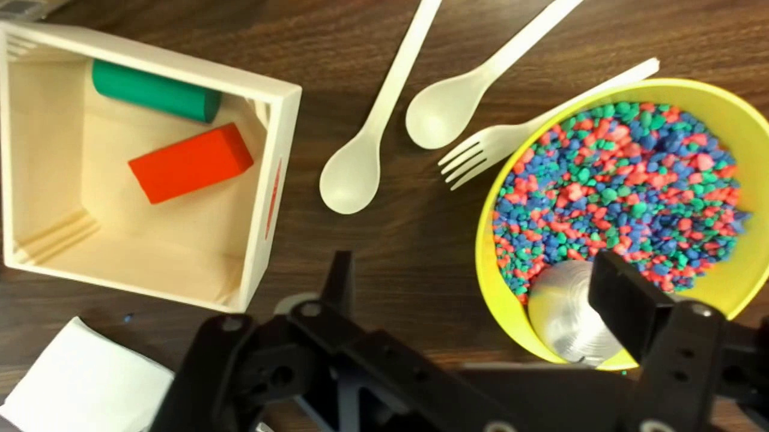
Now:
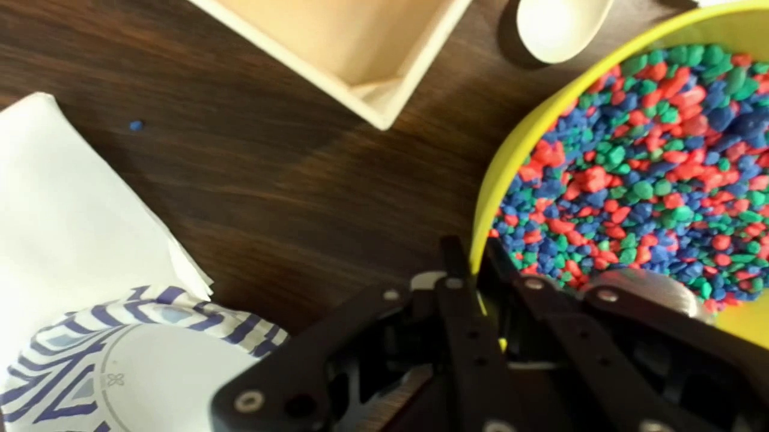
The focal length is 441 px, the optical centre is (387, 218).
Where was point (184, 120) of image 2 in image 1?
[154, 306]
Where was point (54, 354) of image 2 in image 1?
out of view
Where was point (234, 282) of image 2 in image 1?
hidden
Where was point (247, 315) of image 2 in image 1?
hidden
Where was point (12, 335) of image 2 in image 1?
out of view
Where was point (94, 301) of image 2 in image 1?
[145, 421]
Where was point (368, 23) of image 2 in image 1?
[235, 221]
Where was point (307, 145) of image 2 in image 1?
hidden
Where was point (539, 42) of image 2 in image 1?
[343, 201]
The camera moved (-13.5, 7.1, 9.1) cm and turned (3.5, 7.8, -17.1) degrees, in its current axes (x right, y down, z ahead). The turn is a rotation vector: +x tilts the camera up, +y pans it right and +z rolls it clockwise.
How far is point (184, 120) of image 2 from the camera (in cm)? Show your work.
In image 1: (154, 306)
Lens distortion: small
Corrected for the turn = (154, 306) rotated by (-3.5, -7.8, 17.1) degrees = (46, 254)
Shift in x = 46 - 184 = -138 px
Pixels from centre = 46 - 387 = -341 px
Depth = (focal length * move right - pixels from centre * move ahead) / shift = (441 * (-13.5) - (-341) * 9.1) / (-138) = (-5953.5 - (-3103.1)) / (-138) = -2850.4 / (-138) = 20.7 cm
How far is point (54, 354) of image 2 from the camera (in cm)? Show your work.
In image 1: out of view, so can't triangulate
Depth: about 20.1 cm
